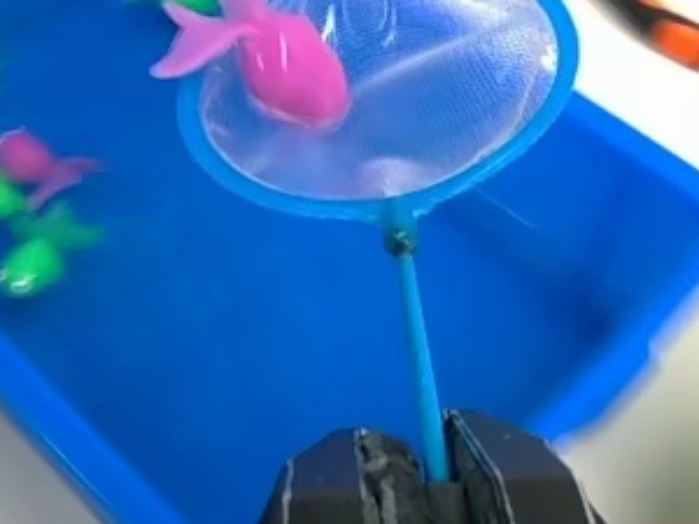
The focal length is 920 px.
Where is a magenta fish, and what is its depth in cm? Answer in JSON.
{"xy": [19, 154], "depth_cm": 32.1}
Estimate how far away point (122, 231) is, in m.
0.323
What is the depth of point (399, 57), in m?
0.180
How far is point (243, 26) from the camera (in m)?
0.180
